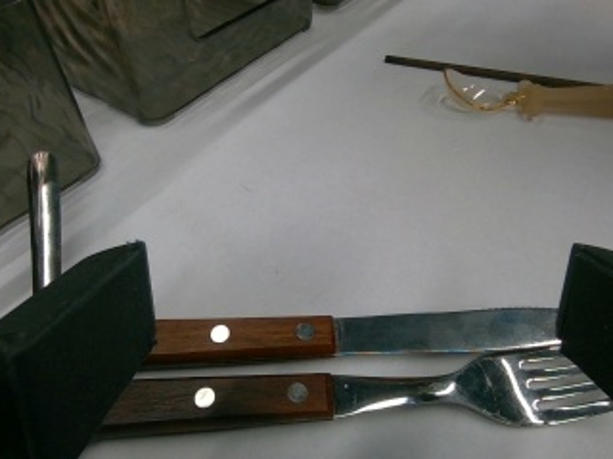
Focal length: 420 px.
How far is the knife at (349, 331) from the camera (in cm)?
14.0
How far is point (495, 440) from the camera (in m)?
0.12
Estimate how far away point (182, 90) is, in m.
0.21
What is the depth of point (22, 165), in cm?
15.8
